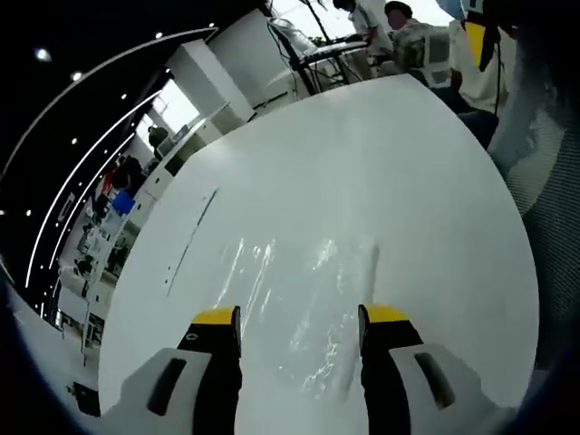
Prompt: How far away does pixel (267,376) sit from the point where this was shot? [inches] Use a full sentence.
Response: Pixel (267,376) appears at a camera distance of 7 in.

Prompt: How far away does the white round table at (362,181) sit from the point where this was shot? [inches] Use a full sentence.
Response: The white round table at (362,181) appears at a camera distance of 8 in.

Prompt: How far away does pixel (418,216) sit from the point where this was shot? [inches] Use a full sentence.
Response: Pixel (418,216) appears at a camera distance of 6 in.

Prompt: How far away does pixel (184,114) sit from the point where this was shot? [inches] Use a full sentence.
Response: Pixel (184,114) appears at a camera distance of 153 in.

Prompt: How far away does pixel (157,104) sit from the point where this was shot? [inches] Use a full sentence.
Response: Pixel (157,104) appears at a camera distance of 130 in.

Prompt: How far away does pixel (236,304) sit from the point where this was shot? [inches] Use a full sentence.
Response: Pixel (236,304) appears at a camera distance of 10 in.

